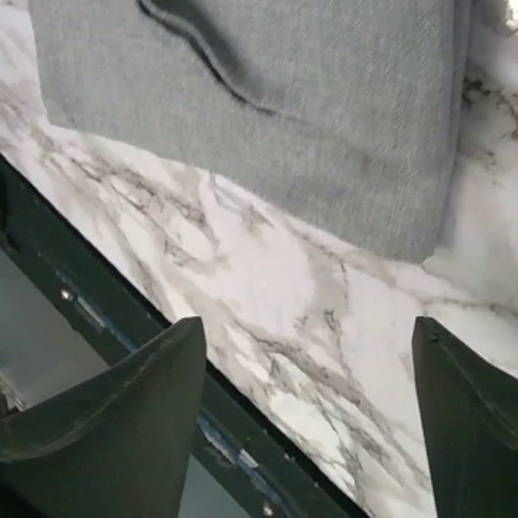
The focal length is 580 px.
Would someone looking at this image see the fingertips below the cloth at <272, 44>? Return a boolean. true
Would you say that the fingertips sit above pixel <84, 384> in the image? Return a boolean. true
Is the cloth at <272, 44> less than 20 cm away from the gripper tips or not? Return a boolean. true
